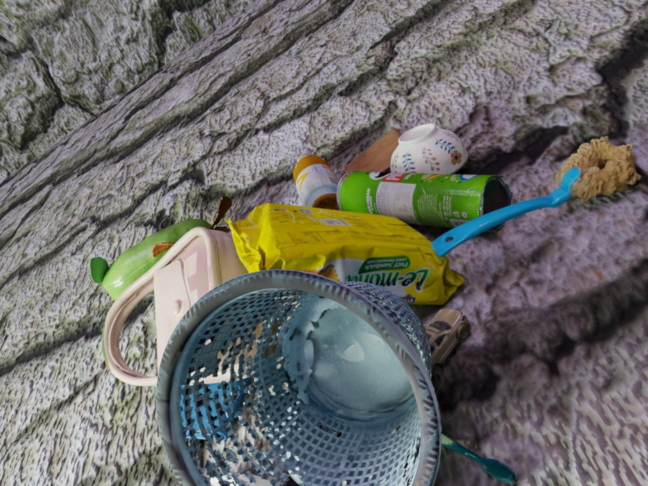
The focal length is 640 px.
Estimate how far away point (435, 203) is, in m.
0.797
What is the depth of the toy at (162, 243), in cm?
104.4
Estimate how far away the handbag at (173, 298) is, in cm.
83.3
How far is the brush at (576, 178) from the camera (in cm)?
71.0
